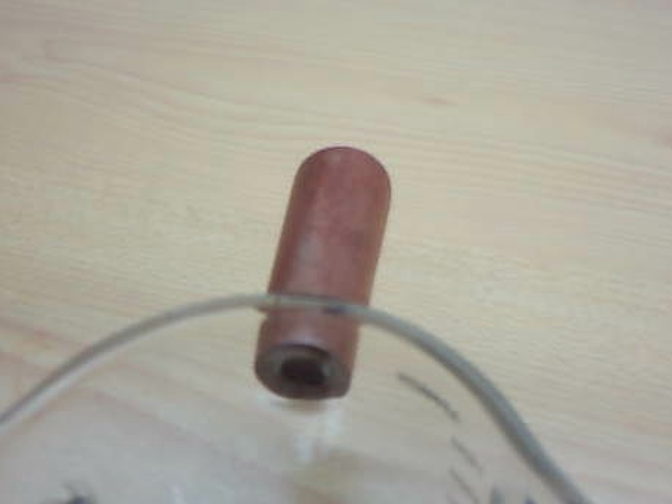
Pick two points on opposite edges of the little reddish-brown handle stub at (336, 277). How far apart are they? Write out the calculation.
Physical span ≈ 1.5 cm
Opposite edges: (274, 263), (372, 285)
Span in pixels = sqrt((372 - 274)^2 + (285 - 263)^2) = 100 px
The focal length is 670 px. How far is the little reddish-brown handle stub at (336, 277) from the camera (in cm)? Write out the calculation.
Distance from the camera = focal length * physical span / span in pixels = 670 * 1.5 / 100 = 10.1 cm
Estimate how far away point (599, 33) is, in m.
0.335
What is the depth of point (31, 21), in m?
0.301
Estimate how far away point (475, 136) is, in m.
0.251
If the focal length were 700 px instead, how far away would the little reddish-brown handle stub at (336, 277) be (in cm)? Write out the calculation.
Distance from the camera = focal length * physical span / span in pixels = 700 * 1.5 / 100 = 10.5 cm
